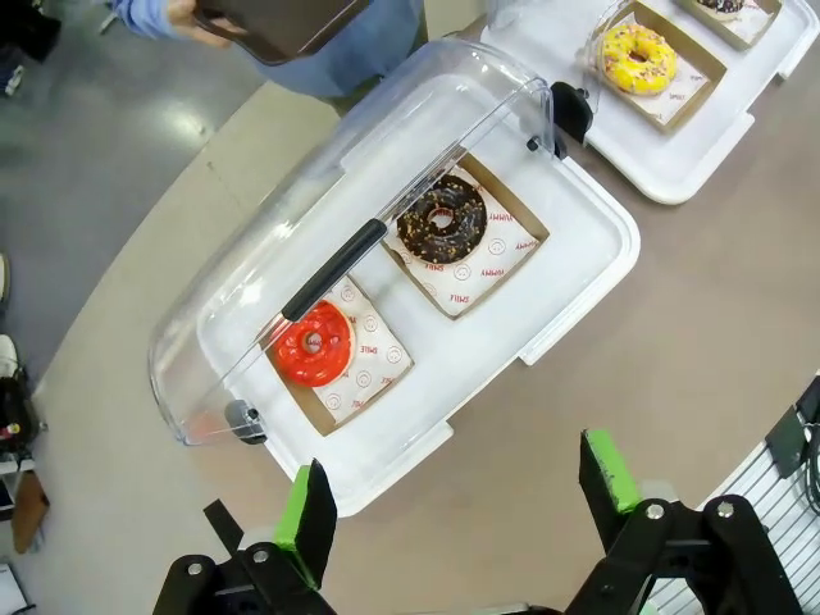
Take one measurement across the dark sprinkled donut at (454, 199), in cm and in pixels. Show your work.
True size ≈ 9.3 cm
Edges: (413, 255), (478, 193)
Size in pixels = √((478 - 413)² + (255 - 193)²) = 90 px
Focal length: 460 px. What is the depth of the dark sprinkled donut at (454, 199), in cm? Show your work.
Distance = focal length · true size / size in pixels = 460 · 9.3 / 90 = 47.5 cm
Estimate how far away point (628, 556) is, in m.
0.074
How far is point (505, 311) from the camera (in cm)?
46.9
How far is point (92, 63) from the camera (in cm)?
179.0
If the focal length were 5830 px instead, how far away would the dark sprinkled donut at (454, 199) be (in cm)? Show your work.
Distance = focal length · true size / size in pixels = 5830 · 9.3 / 90 = 602.4 cm
